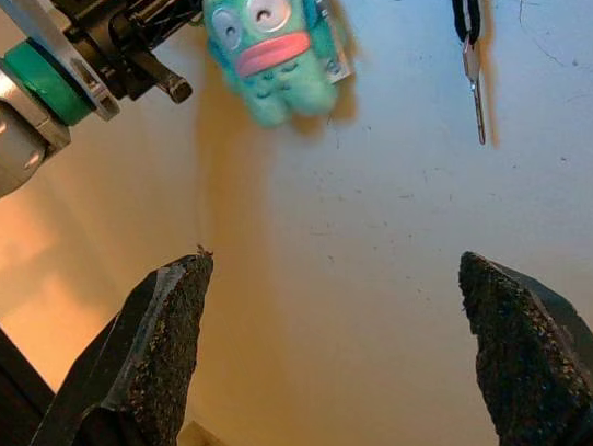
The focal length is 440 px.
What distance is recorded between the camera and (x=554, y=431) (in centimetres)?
7.3

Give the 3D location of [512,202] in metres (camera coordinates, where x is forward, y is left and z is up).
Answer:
(0.213, -0.105, 0.010)

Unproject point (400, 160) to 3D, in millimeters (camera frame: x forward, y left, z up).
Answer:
(245, -58, 35)

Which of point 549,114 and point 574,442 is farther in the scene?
point 549,114

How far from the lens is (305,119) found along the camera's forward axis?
273 millimetres

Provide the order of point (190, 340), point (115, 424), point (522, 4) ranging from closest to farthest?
point (115, 424), point (190, 340), point (522, 4)

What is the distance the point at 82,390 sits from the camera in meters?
0.07

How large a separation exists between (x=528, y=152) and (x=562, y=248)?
0.05 meters

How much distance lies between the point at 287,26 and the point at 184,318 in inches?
7.01

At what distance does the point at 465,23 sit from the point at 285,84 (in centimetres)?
9.5

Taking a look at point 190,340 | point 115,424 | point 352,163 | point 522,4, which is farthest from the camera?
point 352,163

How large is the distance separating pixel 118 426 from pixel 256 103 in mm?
207

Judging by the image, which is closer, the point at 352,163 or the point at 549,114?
the point at 549,114

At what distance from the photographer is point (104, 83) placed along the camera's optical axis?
22.3 cm

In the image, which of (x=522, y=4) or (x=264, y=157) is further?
(x=264, y=157)

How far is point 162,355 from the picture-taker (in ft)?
0.26

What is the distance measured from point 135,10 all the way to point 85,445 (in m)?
0.22

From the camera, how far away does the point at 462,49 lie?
196 millimetres

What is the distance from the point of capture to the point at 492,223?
0.23m

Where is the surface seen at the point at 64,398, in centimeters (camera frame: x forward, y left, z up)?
(7.0, 3.7, -2.8)

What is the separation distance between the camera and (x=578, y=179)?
19.0cm

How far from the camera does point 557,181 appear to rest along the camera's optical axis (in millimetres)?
196
